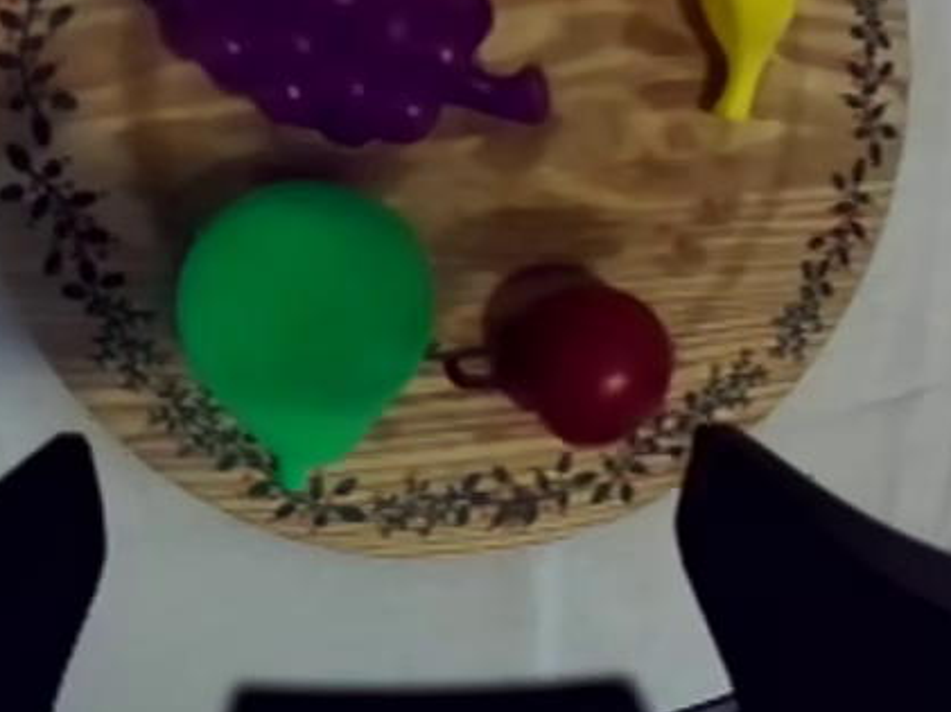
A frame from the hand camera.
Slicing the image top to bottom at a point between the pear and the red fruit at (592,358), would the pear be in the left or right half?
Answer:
left
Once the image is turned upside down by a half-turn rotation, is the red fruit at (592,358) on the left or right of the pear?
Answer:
left
